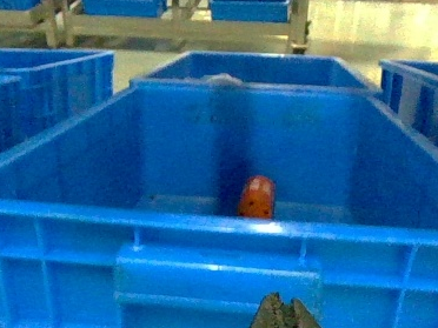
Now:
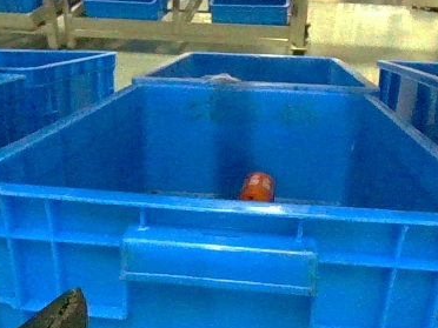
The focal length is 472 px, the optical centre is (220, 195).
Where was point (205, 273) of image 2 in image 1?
[203, 295]
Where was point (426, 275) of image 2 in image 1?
[436, 296]
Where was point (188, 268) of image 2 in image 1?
[186, 290]
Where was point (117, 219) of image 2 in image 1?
[110, 237]
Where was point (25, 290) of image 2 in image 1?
[15, 310]
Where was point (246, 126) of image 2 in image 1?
[246, 129]
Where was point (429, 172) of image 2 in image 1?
[436, 181]
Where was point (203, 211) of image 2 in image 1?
[201, 230]
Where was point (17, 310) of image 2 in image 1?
out of view
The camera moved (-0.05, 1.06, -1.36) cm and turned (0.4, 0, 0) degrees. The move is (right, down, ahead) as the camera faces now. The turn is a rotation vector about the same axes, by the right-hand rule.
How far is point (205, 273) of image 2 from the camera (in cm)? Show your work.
Match in image 1: (203, 295)
Lens distortion: small
With the camera's turn undone = (203, 295) rotated by (-0.4, 0, 0) degrees = (203, 298)
Parallax in y = 298 - 273 = 25 px
Pixels from centre = 298 - 195 = 103 px
Depth = (focal length * move down - pixels from centre * move ahead) / parallax = (472 * 1.06 - 103 * (-1.36)) / 25 = (500.32 - (-140.08)) / 25 = 640.4 / 25 = 25.6 cm
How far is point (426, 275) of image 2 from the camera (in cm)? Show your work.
Match in image 1: (436, 296)
Lens distortion: small
With the camera's turn undone = (436, 296) rotated by (-0.4, 0, 0) degrees = (436, 299)
Parallax in y = 299 - 275 = 24 px
Pixels from centre = 299 - 195 = 104 px
Depth = (focal length * move down - pixels from centre * move ahead) / parallax = (472 * 1.06 - 104 * (-1.36)) / 24 = (500.32 - (-141.44)) / 24 = 641.76 / 24 = 26.7 cm
